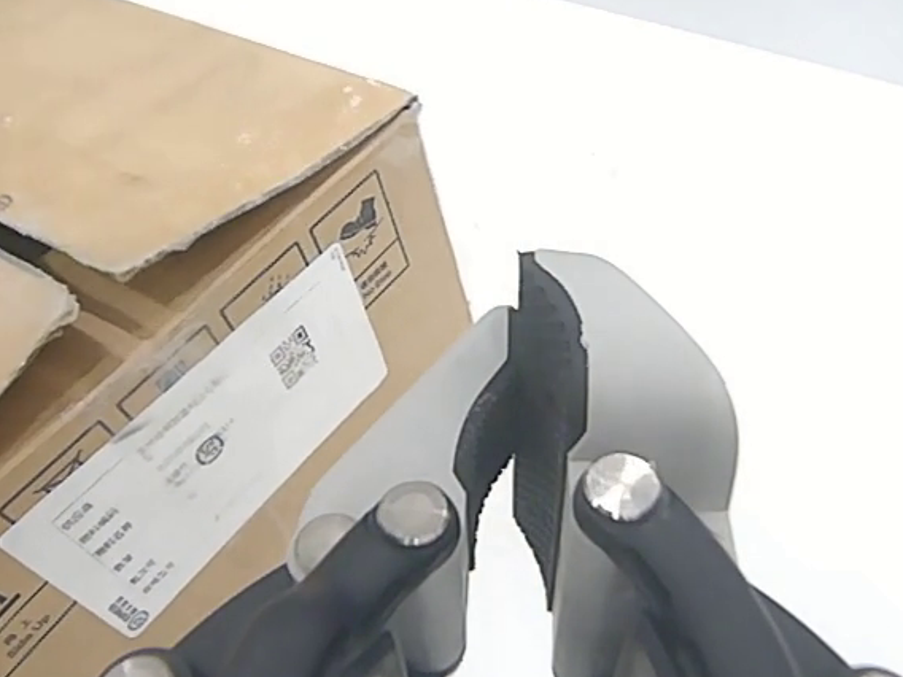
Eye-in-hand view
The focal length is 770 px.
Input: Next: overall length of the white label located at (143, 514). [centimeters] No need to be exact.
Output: approx. 13 cm
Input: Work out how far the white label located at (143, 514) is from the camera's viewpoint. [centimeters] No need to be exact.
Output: approx. 23 cm
